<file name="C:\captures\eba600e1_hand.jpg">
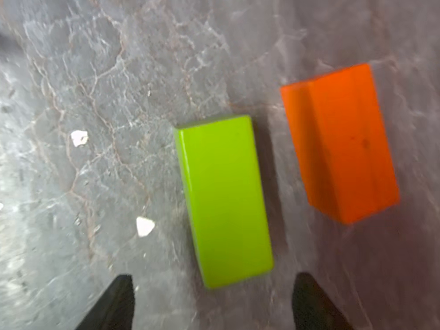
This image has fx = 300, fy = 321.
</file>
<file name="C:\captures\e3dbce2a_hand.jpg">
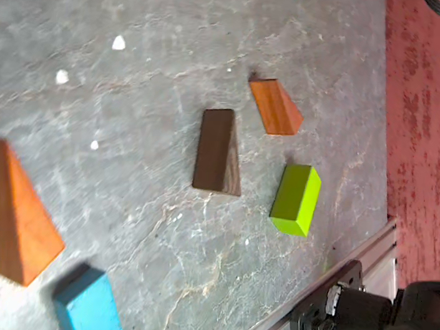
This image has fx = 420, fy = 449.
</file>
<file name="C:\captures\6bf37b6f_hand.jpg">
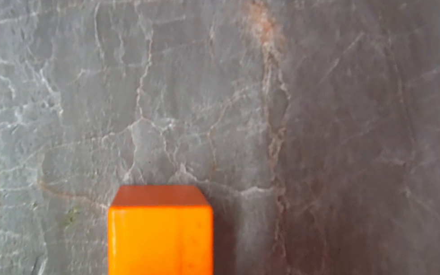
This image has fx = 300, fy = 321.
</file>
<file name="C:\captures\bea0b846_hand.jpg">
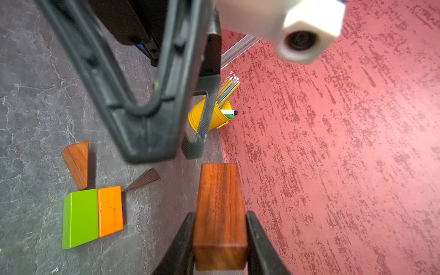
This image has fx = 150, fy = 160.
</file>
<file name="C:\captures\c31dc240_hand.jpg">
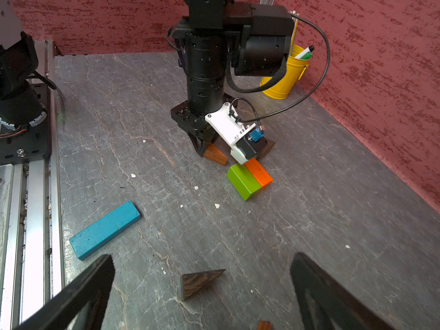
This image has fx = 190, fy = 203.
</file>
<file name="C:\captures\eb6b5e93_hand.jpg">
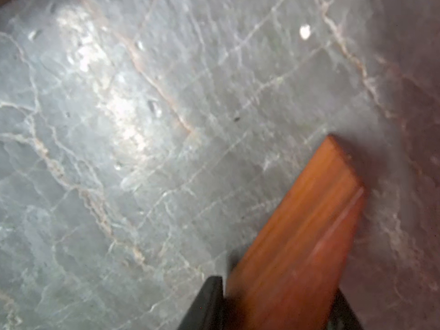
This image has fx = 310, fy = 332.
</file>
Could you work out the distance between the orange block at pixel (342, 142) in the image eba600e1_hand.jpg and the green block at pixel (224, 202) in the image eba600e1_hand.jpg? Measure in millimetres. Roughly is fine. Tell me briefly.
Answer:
54 millimetres
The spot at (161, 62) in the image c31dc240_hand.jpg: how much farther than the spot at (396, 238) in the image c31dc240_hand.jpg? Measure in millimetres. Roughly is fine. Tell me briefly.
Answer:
by 149 millimetres
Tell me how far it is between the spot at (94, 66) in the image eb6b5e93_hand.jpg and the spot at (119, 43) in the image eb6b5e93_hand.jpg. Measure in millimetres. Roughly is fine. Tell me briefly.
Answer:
~9 millimetres
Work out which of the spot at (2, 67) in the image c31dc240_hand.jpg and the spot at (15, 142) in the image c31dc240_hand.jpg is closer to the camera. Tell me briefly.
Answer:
The spot at (2, 67) in the image c31dc240_hand.jpg, I think.
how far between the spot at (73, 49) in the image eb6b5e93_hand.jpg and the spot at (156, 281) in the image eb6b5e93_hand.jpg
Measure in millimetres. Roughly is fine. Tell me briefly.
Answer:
Around 73 millimetres, point to point.
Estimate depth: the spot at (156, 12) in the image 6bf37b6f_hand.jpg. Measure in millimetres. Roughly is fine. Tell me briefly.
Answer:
Looks like 110 millimetres.
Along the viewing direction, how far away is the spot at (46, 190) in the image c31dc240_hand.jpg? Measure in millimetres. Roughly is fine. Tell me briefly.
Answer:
267 millimetres, roughly.
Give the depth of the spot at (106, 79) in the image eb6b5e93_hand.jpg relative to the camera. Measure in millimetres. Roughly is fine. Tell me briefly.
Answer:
Roughly 86 millimetres.
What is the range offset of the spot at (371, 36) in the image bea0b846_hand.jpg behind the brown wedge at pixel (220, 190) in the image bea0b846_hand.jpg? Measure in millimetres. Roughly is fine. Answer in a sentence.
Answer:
My estimate is 318 millimetres.
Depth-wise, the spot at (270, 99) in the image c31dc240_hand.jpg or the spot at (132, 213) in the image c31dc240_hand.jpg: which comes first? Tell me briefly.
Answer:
The spot at (132, 213) in the image c31dc240_hand.jpg, it seems.
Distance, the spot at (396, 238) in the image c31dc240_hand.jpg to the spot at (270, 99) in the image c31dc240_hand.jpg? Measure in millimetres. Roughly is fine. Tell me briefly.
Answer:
Roughly 405 millimetres.
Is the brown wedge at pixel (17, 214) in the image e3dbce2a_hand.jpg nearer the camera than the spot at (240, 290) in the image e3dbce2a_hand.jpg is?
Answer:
Yes.
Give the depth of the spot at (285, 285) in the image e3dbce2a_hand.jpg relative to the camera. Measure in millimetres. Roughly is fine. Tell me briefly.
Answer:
Close to 470 millimetres.
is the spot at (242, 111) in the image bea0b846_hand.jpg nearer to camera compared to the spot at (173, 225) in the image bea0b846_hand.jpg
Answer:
No.
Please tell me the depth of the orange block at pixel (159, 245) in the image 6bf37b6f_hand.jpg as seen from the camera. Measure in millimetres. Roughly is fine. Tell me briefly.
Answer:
81 millimetres or so.
